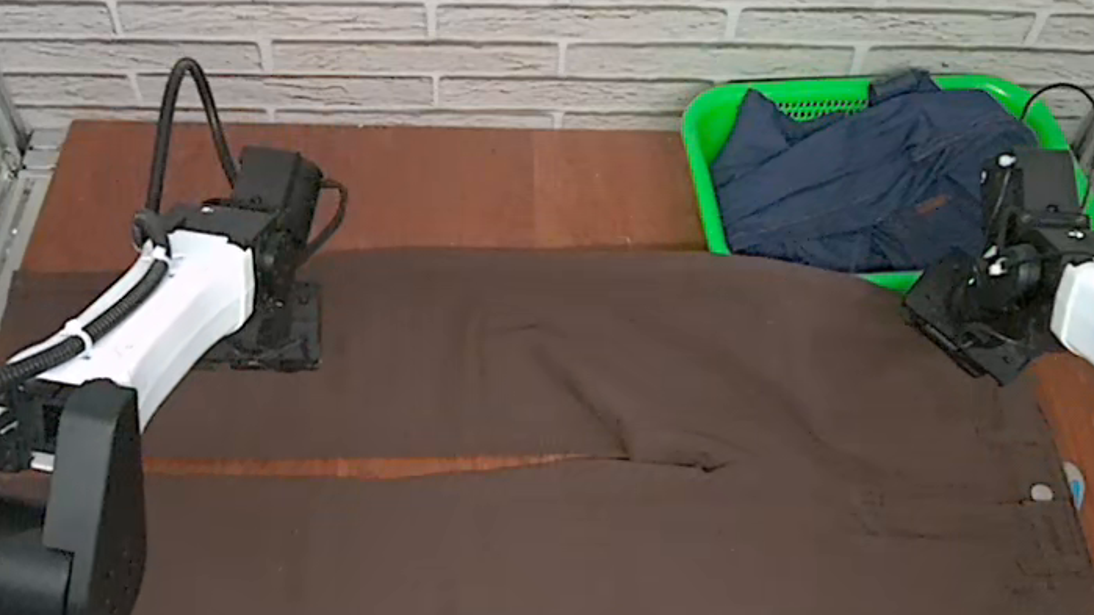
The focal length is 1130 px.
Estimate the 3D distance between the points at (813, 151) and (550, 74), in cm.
28.8
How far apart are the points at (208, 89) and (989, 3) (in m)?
0.786
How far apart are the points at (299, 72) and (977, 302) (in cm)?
72.3
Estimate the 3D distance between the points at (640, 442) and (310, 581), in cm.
29.9
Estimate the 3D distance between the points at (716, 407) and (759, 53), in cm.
41.1
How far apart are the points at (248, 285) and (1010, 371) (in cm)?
58.5
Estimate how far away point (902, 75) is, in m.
1.166
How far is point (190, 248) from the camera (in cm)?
68.4
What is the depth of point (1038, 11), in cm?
116.0
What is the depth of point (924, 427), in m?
0.997
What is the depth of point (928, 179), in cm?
112.4
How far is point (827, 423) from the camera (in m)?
0.999
